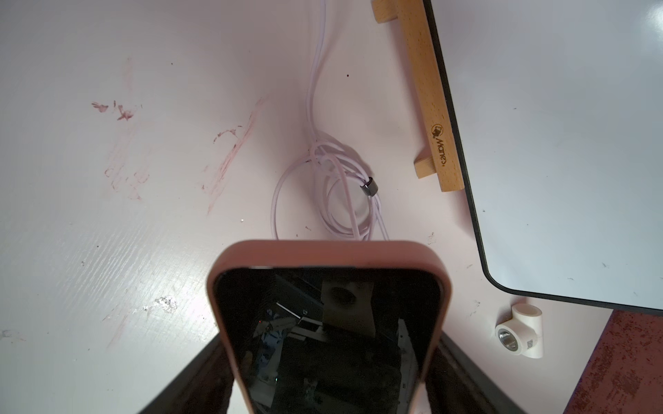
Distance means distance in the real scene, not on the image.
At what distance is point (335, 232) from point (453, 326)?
227 millimetres

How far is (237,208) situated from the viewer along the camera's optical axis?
215mm

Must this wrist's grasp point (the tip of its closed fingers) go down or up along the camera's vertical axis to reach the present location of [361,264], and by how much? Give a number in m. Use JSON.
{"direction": "up", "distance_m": 0.034}

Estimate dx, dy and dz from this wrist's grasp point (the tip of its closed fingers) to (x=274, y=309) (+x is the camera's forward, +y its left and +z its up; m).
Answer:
(-0.015, 0.019, 0.017)

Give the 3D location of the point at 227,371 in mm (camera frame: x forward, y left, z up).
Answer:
(83, 37, -56)

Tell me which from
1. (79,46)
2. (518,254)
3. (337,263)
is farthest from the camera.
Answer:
(518,254)

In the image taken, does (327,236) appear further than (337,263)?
Yes

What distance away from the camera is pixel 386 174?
0.860 ft

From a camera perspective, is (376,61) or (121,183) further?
(376,61)

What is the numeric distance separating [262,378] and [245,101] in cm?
19.5

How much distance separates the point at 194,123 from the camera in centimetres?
19.7

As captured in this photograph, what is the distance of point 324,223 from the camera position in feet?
0.800

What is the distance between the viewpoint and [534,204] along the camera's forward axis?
7.99 inches

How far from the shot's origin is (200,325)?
0.217m

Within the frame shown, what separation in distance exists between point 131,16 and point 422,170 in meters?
0.290

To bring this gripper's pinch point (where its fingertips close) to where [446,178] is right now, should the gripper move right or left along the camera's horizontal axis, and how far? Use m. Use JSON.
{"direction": "right", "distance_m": 0.114}

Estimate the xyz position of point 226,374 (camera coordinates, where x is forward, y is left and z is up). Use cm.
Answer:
(8.3, 3.7, -5.7)

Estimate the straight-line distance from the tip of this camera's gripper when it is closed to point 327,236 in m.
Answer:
0.154

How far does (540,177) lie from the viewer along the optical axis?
193mm

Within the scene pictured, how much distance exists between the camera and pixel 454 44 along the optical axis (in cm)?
19.4

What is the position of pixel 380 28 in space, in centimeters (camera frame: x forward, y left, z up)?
(23.9, -5.3, 17.1)

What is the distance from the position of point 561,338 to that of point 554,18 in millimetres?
504

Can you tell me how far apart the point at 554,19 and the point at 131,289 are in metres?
0.368

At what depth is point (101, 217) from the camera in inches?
7.27

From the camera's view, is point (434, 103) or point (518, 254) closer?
point (434, 103)

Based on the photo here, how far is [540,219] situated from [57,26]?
1.319 ft

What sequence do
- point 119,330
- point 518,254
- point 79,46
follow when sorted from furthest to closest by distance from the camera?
point 518,254 → point 119,330 → point 79,46
